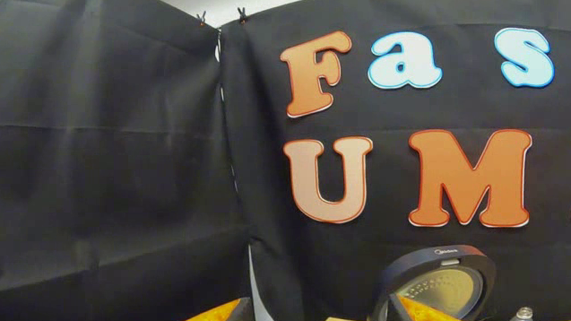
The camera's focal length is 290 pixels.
Q1. the depth at pixel (199, 87)?
1) 193.0 centimetres 2) 105.4 centimetres
A1. 2

Q2. Which has the lower depth value, pixel (201, 70) or pixel (168, 67)?
1) pixel (201, 70) 2) pixel (168, 67)
A2. 2

Q3. Is the camera more than 200 centimetres away from pixel (294, 230)?
1) No 2) Yes
A3. 1

Q4. Guess how far pixel (519, 76) is from the lens.
1) 37.5 centimetres 2) 60.4 centimetres 3) 14.4 centimetres 4) 23.3 centimetres
A4. 2

Q5. So how far away from us is pixel (419, 85) in this picture?
1) 164.1 centimetres 2) 349.3 centimetres 3) 77.1 centimetres 4) 743.4 centimetres
A5. 3

Q6. is pixel (154, 51) closer than 200 centimetres to the camera
1) No 2) Yes
A6. 2

